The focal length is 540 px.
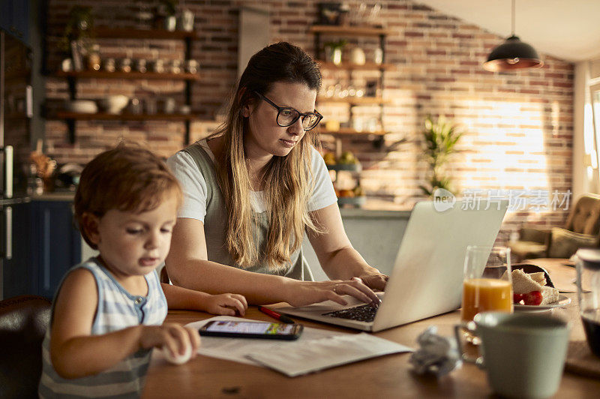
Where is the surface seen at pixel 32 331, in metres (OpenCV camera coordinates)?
(-0.52, 0.25, 1.05)

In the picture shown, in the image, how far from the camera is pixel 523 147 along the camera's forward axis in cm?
605

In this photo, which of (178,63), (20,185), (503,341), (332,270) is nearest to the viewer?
(503,341)

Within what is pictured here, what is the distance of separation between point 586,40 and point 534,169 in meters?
1.44

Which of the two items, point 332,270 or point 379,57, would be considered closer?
point 332,270

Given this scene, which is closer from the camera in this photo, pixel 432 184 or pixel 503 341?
pixel 503 341

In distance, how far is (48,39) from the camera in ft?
18.0

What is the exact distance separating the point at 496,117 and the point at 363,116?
4.92 feet

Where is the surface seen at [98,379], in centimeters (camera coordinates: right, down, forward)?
(-31, 28, 85)

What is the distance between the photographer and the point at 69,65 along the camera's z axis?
5301 millimetres

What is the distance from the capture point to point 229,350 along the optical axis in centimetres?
84

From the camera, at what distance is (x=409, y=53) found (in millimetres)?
5938

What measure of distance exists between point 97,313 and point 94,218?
152mm

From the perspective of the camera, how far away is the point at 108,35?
5.46m

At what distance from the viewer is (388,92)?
5910 mm

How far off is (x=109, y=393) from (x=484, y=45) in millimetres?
5969

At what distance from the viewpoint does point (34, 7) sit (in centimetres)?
513

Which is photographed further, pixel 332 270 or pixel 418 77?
pixel 418 77

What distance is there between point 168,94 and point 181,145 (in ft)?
1.82

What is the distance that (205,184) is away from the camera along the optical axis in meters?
1.51

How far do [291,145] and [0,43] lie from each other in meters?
3.08

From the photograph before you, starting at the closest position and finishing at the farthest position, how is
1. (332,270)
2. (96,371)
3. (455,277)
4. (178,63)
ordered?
(96,371) < (455,277) < (332,270) < (178,63)

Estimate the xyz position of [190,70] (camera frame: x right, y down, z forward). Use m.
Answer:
(-1.09, -1.29, 5.43)
